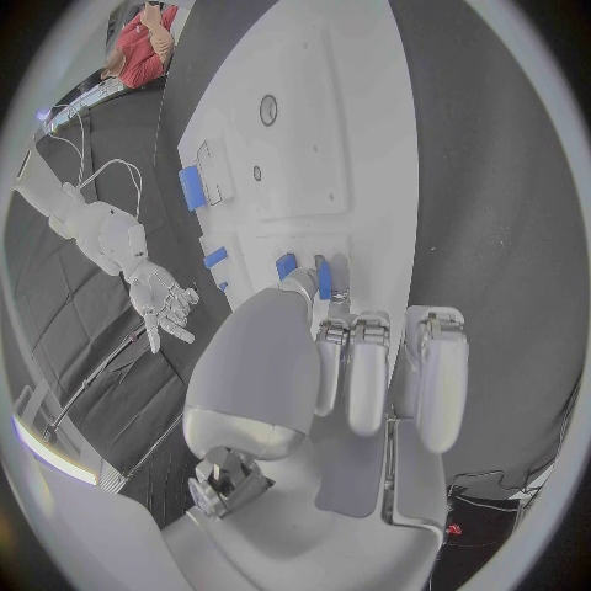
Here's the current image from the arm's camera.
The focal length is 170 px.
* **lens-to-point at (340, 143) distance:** 0.094 m
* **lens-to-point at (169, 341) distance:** 0.896 m
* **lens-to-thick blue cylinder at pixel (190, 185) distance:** 0.220 m
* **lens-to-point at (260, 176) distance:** 0.146 m
